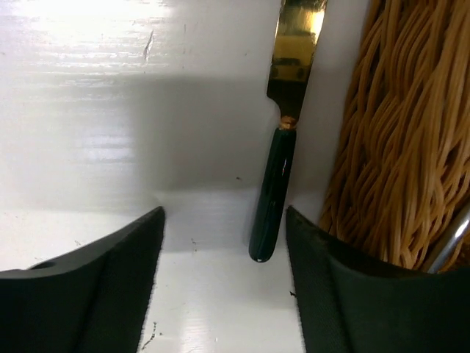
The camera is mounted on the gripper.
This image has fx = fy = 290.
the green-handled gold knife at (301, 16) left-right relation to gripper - right
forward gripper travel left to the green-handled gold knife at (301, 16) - 3 centimeters
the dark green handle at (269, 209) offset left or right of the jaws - 2 centimeters to the right
